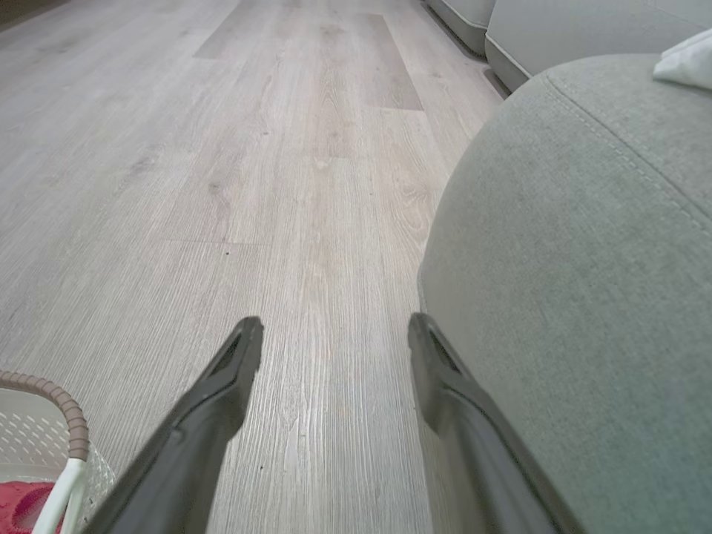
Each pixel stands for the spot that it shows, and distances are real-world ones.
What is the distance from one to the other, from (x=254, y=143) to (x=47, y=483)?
725 millimetres

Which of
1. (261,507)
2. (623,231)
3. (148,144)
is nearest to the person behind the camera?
(623,231)

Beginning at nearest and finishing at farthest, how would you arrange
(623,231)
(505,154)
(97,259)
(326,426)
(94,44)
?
1. (623,231)
2. (505,154)
3. (326,426)
4. (97,259)
5. (94,44)

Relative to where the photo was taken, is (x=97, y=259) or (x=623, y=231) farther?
(x=97, y=259)

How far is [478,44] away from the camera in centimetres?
145.8

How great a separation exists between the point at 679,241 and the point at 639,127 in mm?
74

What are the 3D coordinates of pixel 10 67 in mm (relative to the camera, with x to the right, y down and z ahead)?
(-1070, -623, 1040)

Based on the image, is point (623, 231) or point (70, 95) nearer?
point (623, 231)

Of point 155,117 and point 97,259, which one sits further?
point 155,117

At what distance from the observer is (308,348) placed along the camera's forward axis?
1.565ft

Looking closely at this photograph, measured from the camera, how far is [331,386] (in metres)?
0.44

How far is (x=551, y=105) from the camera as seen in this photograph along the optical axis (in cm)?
24.0

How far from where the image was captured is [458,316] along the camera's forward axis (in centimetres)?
29.3

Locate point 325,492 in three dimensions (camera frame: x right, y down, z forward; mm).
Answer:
(-30, 222, 363)

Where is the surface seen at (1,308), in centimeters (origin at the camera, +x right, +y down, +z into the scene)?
(-48.1, 5.6, 46.2)

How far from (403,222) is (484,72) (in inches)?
40.01

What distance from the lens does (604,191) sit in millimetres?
180

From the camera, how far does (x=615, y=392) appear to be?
149 millimetres

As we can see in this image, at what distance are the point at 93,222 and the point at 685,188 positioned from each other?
2.400 ft

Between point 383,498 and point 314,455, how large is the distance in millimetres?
80

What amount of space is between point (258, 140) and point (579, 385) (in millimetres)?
841

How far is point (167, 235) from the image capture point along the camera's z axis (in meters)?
0.59

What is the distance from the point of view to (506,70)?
1173 mm
